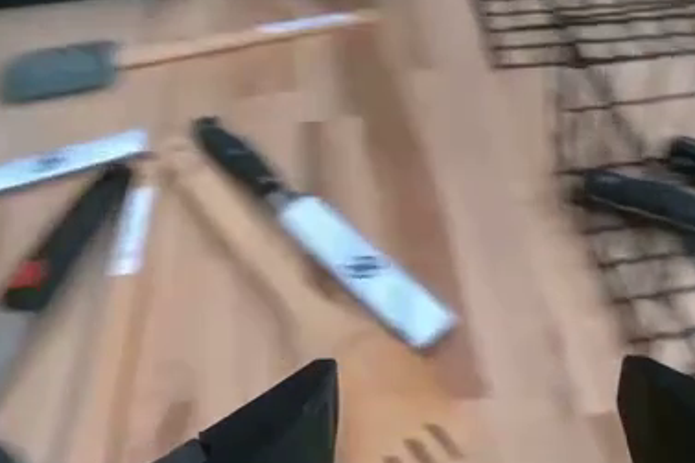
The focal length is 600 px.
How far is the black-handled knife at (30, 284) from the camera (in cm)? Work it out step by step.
Physical size ≈ 2.4 cm
Edge pixels: (14, 274), (53, 299)
Size in the image = sqrt((53 - 14)^2 + (299 - 274)^2) = 46 px
Depth = focal length * physical size / size in the image = 600 * 2.4 / 46 = 31.3 cm
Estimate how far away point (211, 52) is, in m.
0.483
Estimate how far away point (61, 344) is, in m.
0.318
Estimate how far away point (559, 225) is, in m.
0.359
